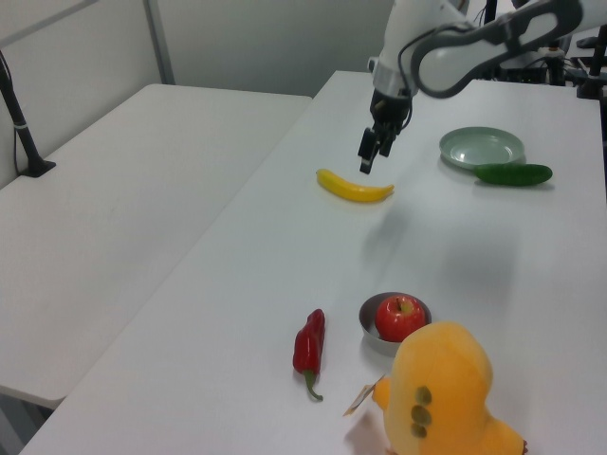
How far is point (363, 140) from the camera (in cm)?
110.7
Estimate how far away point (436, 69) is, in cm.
91.3
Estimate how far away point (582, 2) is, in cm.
83.2
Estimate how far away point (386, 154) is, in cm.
122.9
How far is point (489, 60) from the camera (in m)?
0.890
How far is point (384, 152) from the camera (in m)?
1.229
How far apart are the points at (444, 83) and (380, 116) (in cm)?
19.5
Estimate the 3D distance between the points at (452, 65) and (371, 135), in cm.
23.1
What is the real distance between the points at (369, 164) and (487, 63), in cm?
32.6
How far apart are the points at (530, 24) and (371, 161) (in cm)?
39.5
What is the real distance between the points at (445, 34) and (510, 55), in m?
0.113
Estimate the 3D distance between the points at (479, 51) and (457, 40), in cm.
3.8
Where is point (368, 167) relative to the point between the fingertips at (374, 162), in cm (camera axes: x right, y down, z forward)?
-1.7, 1.5, -4.6
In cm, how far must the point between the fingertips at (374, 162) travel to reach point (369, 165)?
5.3
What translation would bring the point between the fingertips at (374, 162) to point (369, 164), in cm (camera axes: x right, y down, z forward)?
-1.6, 0.9, -5.1
